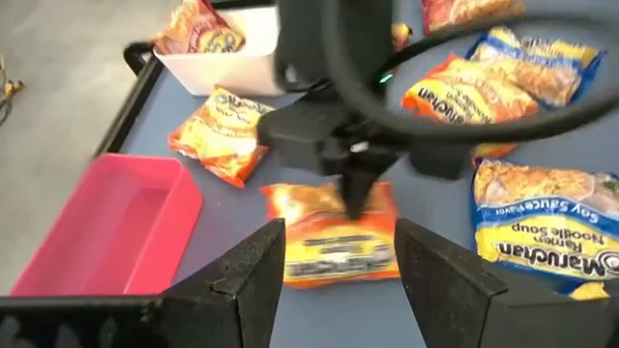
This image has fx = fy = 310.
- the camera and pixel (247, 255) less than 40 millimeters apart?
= No.
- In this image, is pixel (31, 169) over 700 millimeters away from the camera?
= Yes.
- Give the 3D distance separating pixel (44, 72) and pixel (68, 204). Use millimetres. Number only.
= 2610
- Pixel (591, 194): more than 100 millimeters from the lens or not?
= Yes.
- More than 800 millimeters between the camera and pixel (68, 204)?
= No.
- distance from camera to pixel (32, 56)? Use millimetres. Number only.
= 2350
